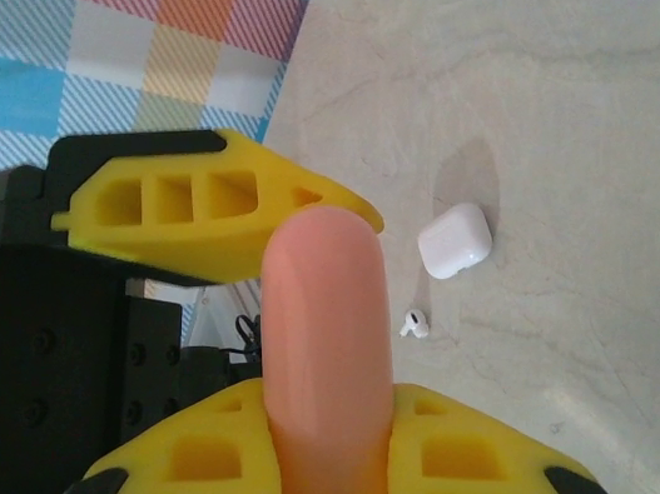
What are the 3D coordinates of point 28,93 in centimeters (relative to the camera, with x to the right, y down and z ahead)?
(-36.0, -18.3, 57.2)

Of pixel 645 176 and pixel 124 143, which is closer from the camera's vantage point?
pixel 124 143

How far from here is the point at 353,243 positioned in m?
0.077

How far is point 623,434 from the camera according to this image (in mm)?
268

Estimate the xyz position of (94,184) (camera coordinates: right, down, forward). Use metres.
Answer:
(-0.050, -0.013, 0.104)

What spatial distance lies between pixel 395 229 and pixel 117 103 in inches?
16.43

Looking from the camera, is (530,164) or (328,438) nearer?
(328,438)

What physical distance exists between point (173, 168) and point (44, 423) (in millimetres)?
69

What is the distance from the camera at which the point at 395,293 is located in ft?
1.405

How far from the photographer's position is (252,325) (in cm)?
64.4

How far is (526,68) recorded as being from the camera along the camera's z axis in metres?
0.333

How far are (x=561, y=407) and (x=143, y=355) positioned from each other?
0.834 ft

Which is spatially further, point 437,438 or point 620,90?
point 620,90

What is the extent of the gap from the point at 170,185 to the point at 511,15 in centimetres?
32.9

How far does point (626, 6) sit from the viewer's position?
279 millimetres

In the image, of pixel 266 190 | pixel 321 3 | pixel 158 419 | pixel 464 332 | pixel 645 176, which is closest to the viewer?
pixel 266 190

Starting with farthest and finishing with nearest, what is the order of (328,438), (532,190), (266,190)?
(532,190) > (266,190) > (328,438)

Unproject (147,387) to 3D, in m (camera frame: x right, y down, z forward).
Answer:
(-0.053, 0.040, 0.143)

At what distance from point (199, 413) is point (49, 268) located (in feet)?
0.221

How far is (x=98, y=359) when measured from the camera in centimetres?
13.3

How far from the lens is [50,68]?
56.8cm

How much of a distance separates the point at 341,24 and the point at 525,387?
1.363ft

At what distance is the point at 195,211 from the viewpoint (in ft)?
0.335
